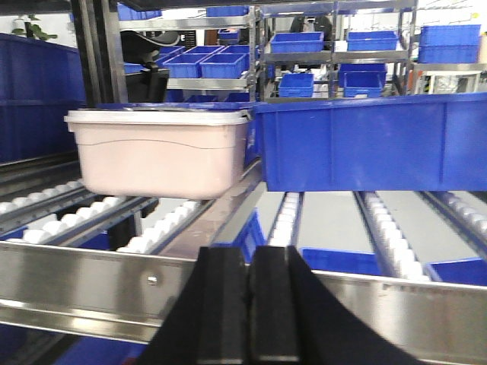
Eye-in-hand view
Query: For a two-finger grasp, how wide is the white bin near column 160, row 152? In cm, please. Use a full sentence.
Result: Edge to edge, the white bin near column 160, row 152 spans 15.4 cm.
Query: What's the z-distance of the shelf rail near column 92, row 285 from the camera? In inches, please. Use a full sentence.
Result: Measured from the camera, the shelf rail near column 92, row 285 is 15.6 in away.
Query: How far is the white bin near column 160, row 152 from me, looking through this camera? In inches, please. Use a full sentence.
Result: The distance from the camera to the white bin near column 160, row 152 is 25.4 in.
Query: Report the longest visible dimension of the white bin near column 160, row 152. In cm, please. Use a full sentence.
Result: The object referred to as the white bin near column 160, row 152 is roughly 29.5 cm long.
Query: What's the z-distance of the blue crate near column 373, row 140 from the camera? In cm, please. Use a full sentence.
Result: The blue crate near column 373, row 140 appears at a camera distance of 66.8 cm.
